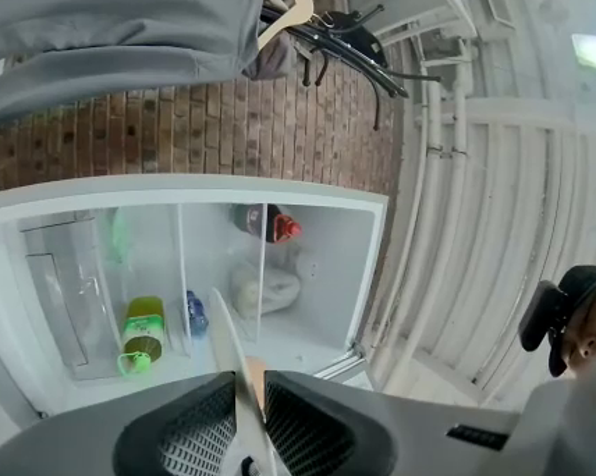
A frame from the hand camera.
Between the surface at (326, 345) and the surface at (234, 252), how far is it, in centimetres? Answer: 45.9
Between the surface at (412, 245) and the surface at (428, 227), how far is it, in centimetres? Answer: 16.2
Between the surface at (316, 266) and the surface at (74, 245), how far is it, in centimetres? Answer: 62.0
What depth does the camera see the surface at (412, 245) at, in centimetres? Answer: 146.3
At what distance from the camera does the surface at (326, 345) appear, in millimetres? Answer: 598
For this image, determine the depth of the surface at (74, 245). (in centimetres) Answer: 24.1
